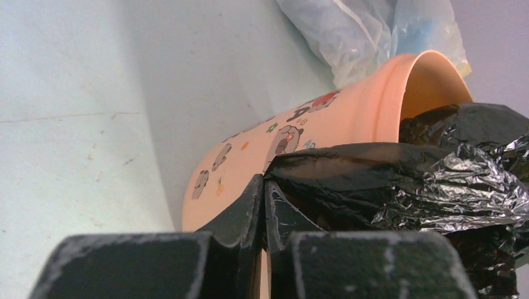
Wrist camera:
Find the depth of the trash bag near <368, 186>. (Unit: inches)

4.9

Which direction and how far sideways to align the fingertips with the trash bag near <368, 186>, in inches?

right by 1.9

